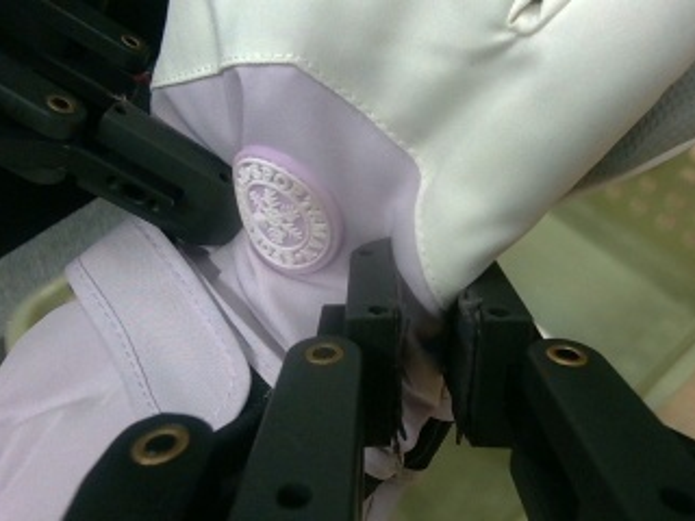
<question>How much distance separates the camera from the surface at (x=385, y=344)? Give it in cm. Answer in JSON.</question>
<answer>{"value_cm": 6.8}</answer>
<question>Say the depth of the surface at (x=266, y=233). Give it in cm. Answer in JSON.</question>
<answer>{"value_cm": 9.6}</answer>
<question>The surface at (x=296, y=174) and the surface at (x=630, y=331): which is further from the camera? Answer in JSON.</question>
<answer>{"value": "surface at (x=630, y=331)"}</answer>
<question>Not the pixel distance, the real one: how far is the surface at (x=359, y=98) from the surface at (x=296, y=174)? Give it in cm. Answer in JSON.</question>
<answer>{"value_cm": 1.9}</answer>
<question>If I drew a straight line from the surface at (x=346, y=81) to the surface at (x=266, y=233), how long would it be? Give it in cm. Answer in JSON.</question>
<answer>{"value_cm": 3.4}</answer>
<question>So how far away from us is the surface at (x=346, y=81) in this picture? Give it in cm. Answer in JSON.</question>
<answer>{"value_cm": 7.6}</answer>
